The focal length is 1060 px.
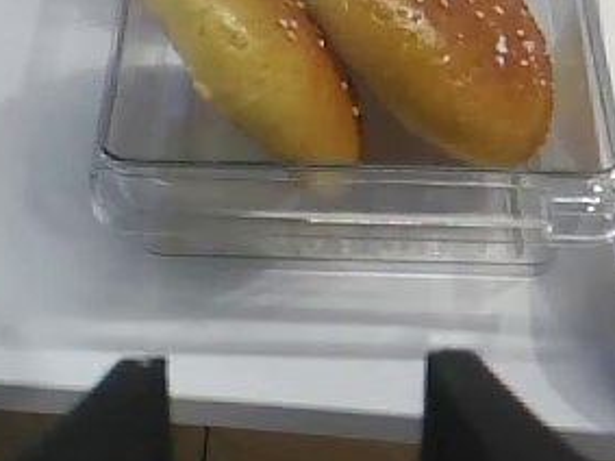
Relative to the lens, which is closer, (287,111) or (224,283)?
(287,111)

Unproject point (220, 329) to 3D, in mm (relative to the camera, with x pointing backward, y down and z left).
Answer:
(-316, 29, 26)

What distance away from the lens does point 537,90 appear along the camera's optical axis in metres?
0.283

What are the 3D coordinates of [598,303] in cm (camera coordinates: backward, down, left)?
(-32.4, 2.2, -8.8)

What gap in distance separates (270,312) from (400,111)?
0.077 metres

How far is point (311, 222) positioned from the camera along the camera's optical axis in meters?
0.291

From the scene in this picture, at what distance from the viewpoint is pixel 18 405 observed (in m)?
0.310

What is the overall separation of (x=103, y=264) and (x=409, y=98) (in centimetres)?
11.3

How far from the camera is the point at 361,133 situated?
305 mm

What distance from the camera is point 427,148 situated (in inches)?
11.69

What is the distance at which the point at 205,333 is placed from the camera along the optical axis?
0.315 meters

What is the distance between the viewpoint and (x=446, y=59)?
0.272 m

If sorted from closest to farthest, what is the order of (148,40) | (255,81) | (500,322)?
(255,81) < (500,322) < (148,40)

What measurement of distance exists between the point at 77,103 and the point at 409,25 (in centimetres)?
14.4

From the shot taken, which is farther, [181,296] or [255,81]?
[181,296]

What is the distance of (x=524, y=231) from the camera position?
29.2cm

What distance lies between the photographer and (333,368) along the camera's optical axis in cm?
30.9

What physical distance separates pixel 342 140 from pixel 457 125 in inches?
1.21

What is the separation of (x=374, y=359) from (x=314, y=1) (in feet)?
0.343

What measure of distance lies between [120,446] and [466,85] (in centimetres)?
19.7

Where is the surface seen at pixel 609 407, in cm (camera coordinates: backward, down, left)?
(-30.3, 5.0, -8.5)

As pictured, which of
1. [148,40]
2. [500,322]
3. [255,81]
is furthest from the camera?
[148,40]
